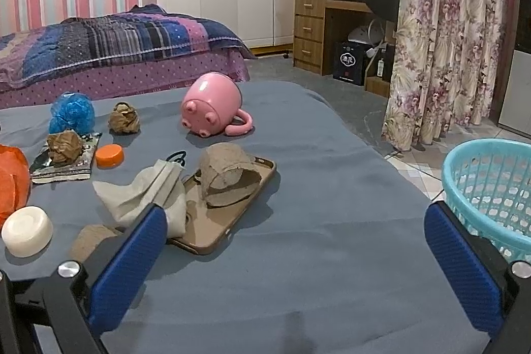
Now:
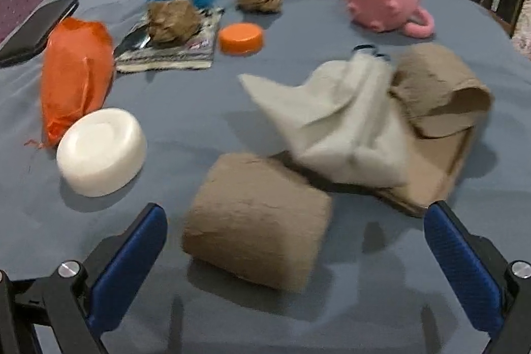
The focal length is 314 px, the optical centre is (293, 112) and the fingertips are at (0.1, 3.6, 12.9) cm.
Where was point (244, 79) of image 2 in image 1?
[94, 184]
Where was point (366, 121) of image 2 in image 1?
[153, 201]
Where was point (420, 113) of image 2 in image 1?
[204, 191]
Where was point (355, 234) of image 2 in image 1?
[161, 265]
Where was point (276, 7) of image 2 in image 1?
[135, 128]
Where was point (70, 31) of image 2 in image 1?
[0, 154]
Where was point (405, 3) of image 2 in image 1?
[221, 112]
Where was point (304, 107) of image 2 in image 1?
[124, 196]
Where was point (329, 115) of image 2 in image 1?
[132, 198]
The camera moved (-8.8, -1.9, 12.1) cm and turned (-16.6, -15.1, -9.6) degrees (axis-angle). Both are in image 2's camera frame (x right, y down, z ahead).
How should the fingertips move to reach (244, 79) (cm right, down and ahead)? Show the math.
In image 1: (94, 184)
Lens distortion: too large to triangulate
Estimated depth: about 15.8 cm
Right of the camera = (x - centre x) * depth / focal length = (244 - 293) * 15.8 / 314 = -2.5 cm
Down from the camera = (y - centre y) * depth / focal length = (79 - 112) * 15.8 / 314 = -1.7 cm
Offset = (right, down, depth) - fingertips = (-2.5, -1.7, 15.8) - (0.1, 3.6, 12.9) = (-2.6, -5.3, 2.9) cm
If I closed now, would that point be between the fingertips? no
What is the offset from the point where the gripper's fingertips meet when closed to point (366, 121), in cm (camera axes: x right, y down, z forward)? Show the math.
In image 1: (153, 201)
Lens distortion: too large to triangulate
Estimated depth: about 14.7 cm
Right of the camera = (x - centre x) * depth / focal length = (366 - 293) * 14.7 / 314 = 3.4 cm
Down from the camera = (y - centre y) * depth / focal length = (121 - 112) * 14.7 / 314 = 0.4 cm
Offset = (right, down, depth) - fingertips = (3.4, 0.4, 14.7) - (0.1, 3.6, 12.9) = (3.3, -3.2, 1.8) cm
If I closed now, would that point be between the fingertips? no
